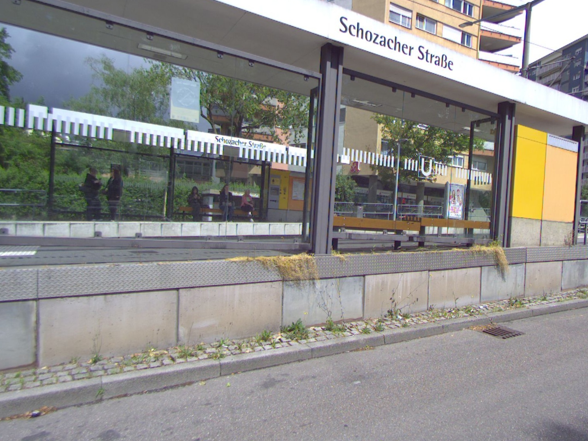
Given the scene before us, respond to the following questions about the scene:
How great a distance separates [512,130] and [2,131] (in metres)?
31.6

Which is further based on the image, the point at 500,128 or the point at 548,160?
the point at 548,160

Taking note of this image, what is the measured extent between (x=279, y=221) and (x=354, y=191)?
23.0m

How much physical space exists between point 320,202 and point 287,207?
1190cm

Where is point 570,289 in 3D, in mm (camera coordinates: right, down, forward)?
(5254, 1264, 7344)

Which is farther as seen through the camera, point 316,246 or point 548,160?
point 548,160

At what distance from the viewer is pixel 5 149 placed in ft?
93.0

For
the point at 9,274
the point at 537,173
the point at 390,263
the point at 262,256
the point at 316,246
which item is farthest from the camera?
the point at 537,173

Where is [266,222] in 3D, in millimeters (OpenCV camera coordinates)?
(-941, 71, 14306)

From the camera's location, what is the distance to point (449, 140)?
29.1 m

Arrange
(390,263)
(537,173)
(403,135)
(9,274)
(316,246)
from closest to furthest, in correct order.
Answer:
(9,274), (316,246), (390,263), (537,173), (403,135)

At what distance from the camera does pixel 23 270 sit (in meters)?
3.64

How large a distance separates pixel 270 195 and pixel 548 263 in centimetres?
1099

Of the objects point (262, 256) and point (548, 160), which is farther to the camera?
point (548, 160)

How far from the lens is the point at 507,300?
6394mm

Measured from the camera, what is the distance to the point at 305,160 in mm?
5601

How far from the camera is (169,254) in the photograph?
4734mm

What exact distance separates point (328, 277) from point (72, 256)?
2838 mm

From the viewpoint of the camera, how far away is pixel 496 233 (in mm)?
6725

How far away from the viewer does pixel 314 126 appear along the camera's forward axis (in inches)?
199

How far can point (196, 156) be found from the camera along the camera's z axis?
5485 cm

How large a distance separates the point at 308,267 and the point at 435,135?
29.5m

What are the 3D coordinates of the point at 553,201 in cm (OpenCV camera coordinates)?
(499, -35, 744)
